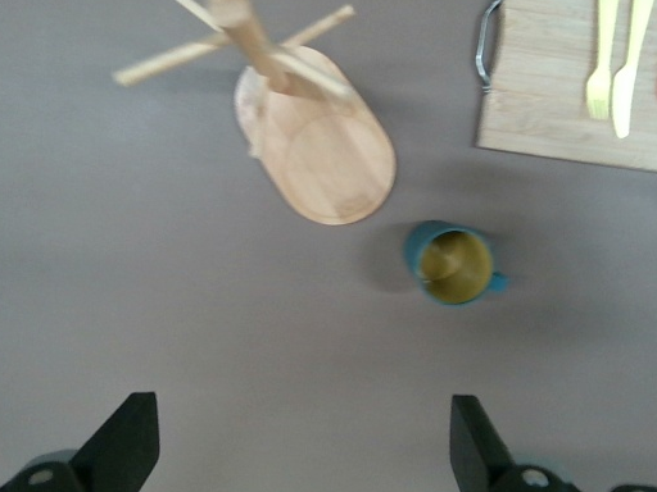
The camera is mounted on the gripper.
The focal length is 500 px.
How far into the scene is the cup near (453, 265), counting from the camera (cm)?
Roughly 59.7 centimetres.
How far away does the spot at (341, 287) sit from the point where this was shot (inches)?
Roughly 24.1 inches.
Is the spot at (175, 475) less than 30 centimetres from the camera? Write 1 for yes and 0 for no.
0
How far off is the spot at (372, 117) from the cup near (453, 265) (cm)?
Roughly 20.1 centimetres.
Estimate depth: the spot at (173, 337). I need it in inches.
Roughly 24.5 inches.
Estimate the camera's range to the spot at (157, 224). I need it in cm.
Roughly 59.9 centimetres.
